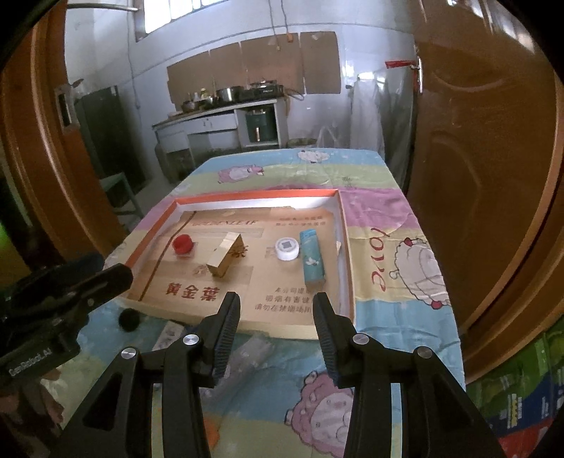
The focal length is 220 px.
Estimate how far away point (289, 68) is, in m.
1.532
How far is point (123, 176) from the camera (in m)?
1.281
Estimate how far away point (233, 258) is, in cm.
27.7
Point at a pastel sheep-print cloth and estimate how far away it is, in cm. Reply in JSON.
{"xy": [288, 409], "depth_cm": 14.0}
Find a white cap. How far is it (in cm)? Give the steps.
Pixel: (286, 247)
Endpoints: (275, 248), (299, 248)
Size in pixels = 299 - 275 = 24 px
Real size: about 2.9 cm
Depth = focal length * real size / size in pixels = 220 * 2.9 / 24 = 26.6 cm
